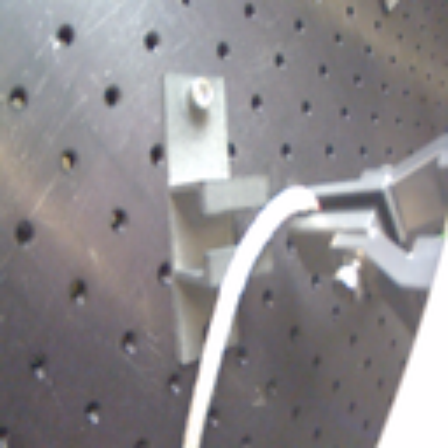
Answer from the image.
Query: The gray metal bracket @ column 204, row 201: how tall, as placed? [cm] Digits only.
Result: 2.7
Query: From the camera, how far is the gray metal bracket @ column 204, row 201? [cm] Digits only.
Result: 11.7
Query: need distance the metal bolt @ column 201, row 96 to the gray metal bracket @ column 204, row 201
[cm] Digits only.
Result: 3.9
